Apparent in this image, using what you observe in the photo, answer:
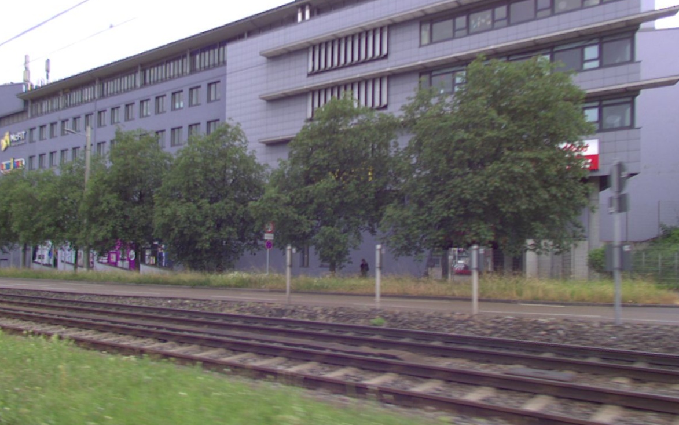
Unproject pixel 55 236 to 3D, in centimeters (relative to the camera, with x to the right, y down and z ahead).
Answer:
(-2236, 181, 4411)

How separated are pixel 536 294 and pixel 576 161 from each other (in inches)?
265

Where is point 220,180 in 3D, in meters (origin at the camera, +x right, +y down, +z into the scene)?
(-7.08, -1.87, 33.87)

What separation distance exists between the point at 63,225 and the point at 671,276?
135 feet

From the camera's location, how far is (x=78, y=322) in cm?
1209

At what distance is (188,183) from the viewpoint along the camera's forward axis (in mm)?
34203

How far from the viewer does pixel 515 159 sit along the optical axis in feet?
81.7

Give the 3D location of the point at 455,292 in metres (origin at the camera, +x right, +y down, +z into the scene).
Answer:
(4.59, 3.09, 23.14)

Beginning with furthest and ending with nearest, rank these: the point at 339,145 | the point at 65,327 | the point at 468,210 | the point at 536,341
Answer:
the point at 339,145 > the point at 468,210 > the point at 65,327 > the point at 536,341

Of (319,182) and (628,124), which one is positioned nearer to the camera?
(319,182)

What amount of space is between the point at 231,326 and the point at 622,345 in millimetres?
7155

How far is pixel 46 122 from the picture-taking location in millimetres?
70960

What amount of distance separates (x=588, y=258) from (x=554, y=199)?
15.9 metres

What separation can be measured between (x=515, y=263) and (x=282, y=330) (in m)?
28.5

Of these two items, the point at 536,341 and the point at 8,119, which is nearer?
the point at 536,341

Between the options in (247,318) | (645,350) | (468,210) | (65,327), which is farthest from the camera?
(468,210)

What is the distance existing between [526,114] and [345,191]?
10.1m

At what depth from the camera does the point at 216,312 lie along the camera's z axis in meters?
15.1

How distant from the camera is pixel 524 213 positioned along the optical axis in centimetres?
2735

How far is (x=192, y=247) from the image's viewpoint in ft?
112

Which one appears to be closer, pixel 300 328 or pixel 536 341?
pixel 536 341

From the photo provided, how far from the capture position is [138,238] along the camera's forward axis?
3861 cm

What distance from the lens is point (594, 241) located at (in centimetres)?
3462
